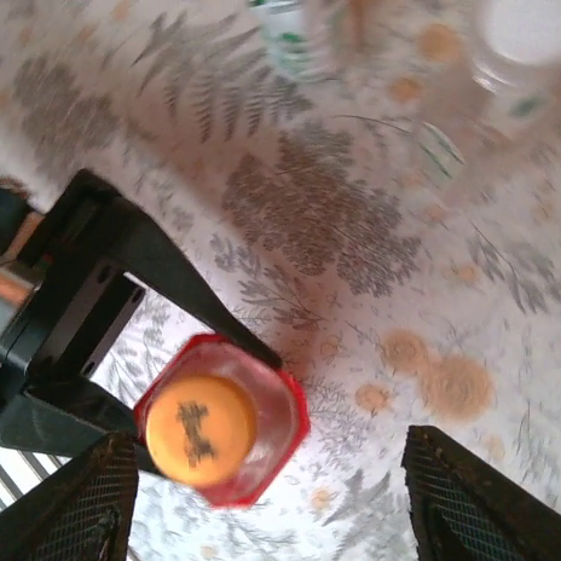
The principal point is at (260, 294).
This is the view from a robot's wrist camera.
What would the camera-frame (x right, y down, z forward) coordinates of the white bottle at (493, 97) be, in centimeters, if you shifted the origin to the gripper's fingertips?
(9.6, -11.5, 10.0)

